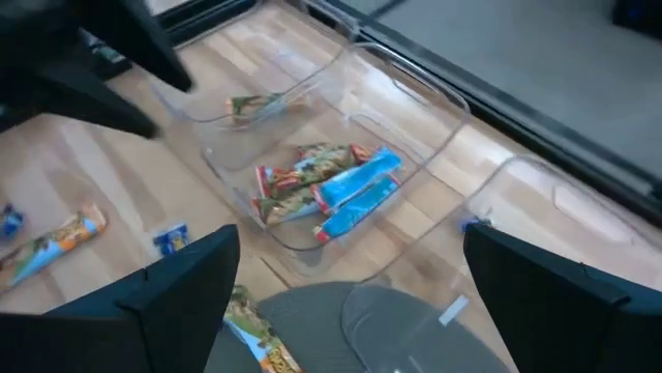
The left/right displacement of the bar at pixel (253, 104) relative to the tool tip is 4.8 inches to the left.
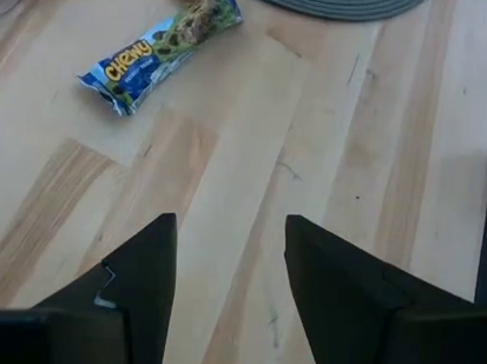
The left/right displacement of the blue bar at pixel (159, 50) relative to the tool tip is 1.3 inches to the left.
